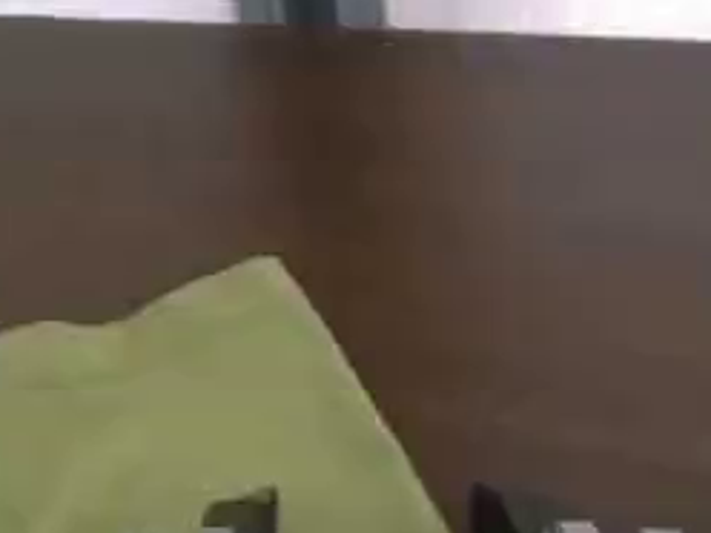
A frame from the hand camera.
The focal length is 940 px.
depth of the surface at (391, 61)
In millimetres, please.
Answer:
About 378 millimetres
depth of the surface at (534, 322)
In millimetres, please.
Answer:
About 269 millimetres
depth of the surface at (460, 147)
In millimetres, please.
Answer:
About 334 millimetres
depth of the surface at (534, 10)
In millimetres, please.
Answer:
About 580 millimetres
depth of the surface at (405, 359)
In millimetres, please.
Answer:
About 264 millimetres
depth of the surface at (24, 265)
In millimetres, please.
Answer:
About 311 millimetres
